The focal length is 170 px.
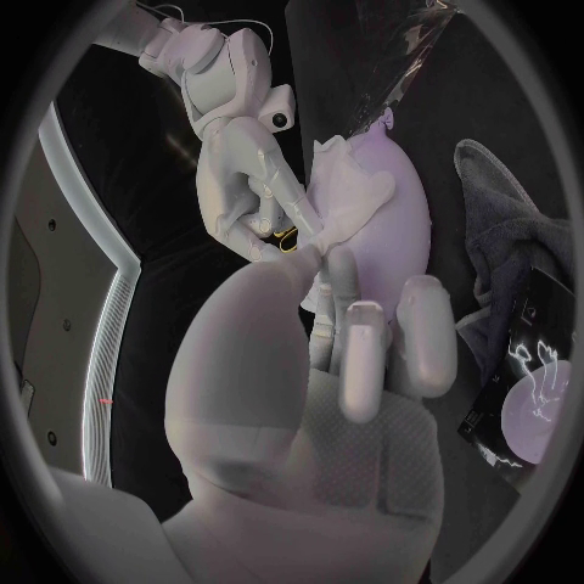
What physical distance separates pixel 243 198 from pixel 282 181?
54 mm

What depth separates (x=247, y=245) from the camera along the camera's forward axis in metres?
0.157

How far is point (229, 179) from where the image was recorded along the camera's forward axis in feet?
0.457

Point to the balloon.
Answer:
(388, 237)

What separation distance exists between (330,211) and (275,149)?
0.063 meters

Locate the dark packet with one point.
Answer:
[526, 396]

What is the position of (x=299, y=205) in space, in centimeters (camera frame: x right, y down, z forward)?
(0.5, -5.8, 12.9)

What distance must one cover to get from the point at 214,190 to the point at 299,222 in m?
0.087

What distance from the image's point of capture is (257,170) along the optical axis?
0.125m

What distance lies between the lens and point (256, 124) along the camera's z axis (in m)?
0.115

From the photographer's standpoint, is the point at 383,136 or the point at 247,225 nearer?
the point at 383,136

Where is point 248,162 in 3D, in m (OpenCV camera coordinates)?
(-0.039, -0.091, 0.124)

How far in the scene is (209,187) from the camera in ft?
0.449

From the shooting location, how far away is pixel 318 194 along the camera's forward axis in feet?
0.436

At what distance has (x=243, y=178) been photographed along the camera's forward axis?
0.151m

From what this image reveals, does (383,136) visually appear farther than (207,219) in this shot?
No

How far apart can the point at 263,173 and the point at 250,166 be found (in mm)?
15

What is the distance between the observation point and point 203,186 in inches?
5.43
